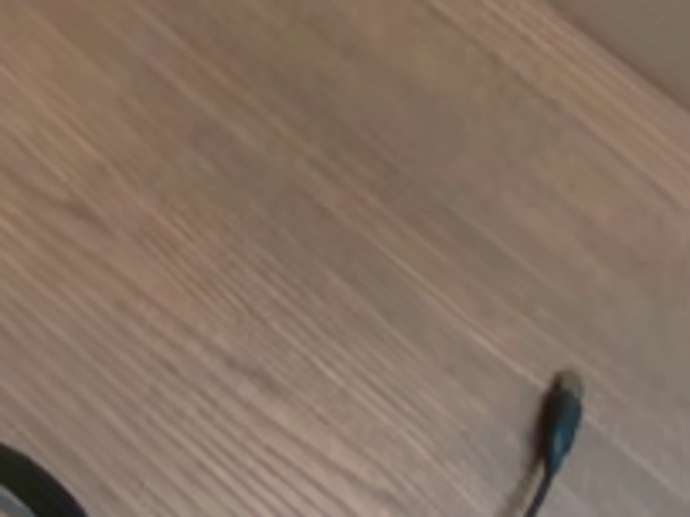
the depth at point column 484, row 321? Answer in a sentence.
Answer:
From the viewpoint of this photo, point column 484, row 321 is 512 mm away.
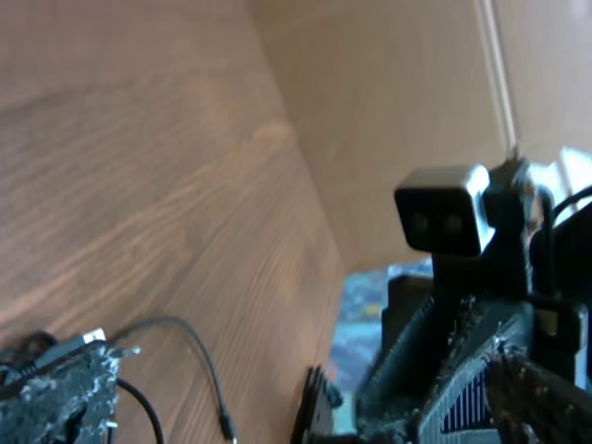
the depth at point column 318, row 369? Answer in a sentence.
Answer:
From the viewpoint of this photo, point column 318, row 369 is 650 mm away.
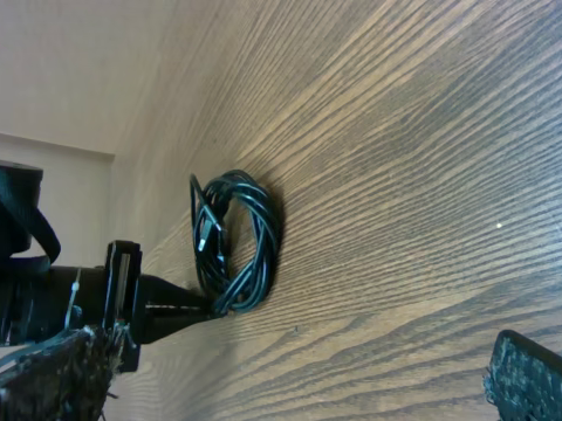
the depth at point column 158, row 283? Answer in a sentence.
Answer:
From the viewpoint of this photo, point column 158, row 283 is 307 mm away.
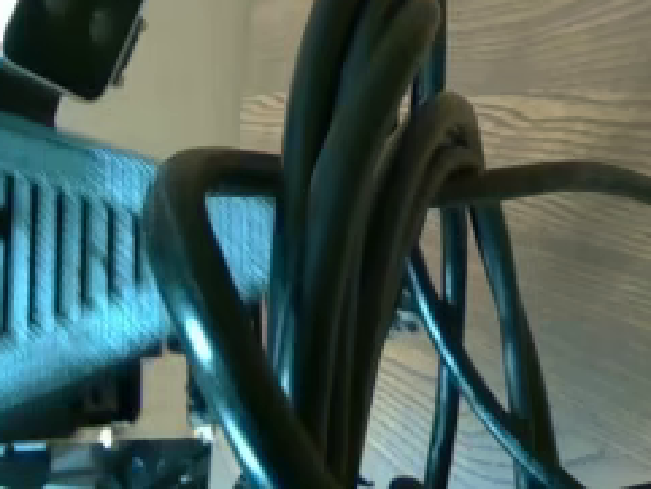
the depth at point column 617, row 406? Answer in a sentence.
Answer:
From the viewpoint of this photo, point column 617, row 406 is 392 mm away.
